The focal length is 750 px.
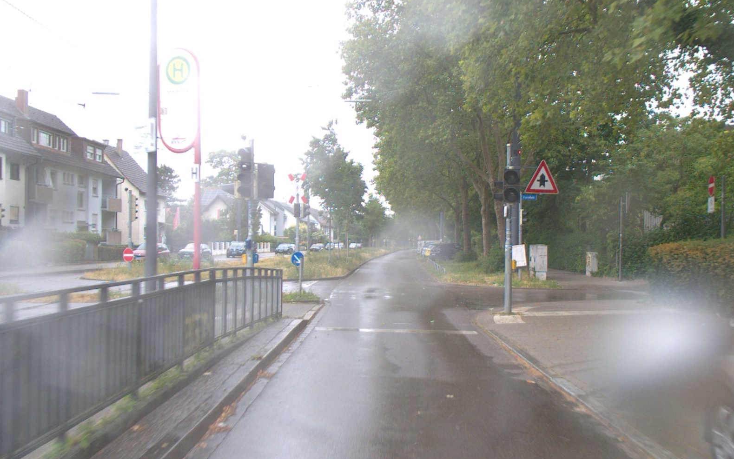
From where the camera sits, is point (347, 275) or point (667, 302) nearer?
point (667, 302)

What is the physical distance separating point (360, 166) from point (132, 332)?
31597 millimetres

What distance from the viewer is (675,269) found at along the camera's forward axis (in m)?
17.5

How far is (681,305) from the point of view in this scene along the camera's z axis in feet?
56.9

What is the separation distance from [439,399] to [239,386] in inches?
78.9

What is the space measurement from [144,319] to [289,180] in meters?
25.6

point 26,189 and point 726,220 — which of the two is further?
point 26,189

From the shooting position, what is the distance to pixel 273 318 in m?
14.1

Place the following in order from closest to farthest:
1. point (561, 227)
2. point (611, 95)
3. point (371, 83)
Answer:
point (611, 95) → point (371, 83) → point (561, 227)

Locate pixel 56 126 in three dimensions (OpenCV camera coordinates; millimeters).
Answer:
(-26523, -8384, 65318)

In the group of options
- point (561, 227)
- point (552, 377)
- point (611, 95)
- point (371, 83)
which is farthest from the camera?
point (561, 227)

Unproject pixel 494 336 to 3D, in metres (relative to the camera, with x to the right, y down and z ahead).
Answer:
(2.20, 1.76, 12.88)

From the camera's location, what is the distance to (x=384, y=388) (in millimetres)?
8030

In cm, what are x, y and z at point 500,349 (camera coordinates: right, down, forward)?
(202, 172, 1123)

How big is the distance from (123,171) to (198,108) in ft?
228

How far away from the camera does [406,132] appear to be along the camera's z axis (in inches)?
1752

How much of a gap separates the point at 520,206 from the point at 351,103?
72.7 ft

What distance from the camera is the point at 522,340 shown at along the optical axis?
1209 centimetres

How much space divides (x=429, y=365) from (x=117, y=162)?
70948 mm

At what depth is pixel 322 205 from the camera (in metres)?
38.1

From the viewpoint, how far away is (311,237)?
31.9m

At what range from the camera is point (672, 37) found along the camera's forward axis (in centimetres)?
850
